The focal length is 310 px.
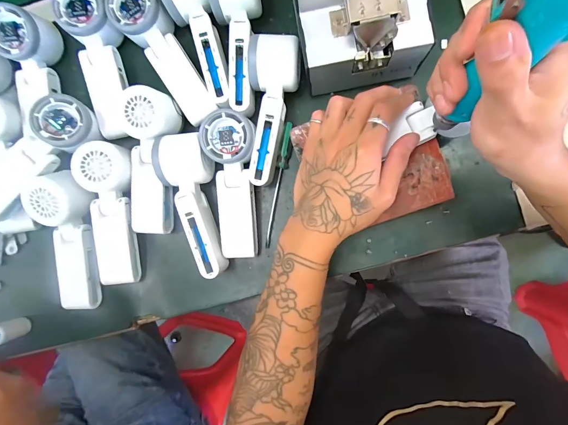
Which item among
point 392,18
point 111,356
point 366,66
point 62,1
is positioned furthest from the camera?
point 111,356

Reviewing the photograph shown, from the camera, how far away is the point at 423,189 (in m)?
0.327

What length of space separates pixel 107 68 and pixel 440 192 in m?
0.407

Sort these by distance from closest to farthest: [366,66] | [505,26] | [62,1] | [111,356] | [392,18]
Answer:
[505,26] < [392,18] < [366,66] < [62,1] < [111,356]

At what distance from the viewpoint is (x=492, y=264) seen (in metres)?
0.494

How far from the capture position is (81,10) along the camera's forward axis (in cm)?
37.0

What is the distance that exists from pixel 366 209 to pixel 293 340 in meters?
0.146

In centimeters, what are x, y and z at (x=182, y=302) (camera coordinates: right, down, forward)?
(-12.4, 11.2, 39.8)

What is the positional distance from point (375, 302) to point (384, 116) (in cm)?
35.4

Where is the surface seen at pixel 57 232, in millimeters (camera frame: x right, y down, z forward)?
(-269, 23, 390)

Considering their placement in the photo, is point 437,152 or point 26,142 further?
point 26,142

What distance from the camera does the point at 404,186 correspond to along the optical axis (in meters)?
0.330

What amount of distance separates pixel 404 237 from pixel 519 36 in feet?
0.810

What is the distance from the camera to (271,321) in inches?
12.27

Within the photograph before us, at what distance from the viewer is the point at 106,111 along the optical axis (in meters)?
0.390

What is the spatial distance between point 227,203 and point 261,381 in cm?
19.0

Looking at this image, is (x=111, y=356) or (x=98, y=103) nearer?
(x=98, y=103)

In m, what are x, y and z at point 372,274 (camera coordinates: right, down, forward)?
(0.175, 0.123, 0.613)

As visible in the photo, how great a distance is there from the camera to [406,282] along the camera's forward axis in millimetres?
551

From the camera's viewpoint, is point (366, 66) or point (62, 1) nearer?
point (366, 66)

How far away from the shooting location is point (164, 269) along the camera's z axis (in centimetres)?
40.8

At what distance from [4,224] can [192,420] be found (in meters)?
0.426

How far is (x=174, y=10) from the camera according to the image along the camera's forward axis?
36.2 cm
